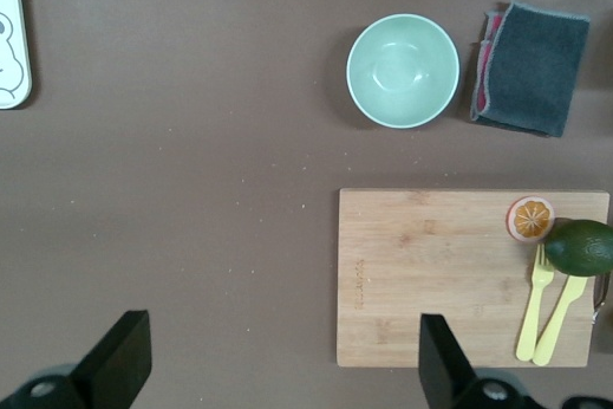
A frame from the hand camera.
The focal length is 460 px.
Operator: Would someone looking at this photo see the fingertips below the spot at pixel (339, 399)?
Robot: no
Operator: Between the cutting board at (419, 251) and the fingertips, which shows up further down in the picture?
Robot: the fingertips
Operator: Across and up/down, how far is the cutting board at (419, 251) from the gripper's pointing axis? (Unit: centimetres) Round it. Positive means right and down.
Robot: [14, 10]
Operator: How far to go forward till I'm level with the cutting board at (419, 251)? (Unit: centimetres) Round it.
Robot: 39
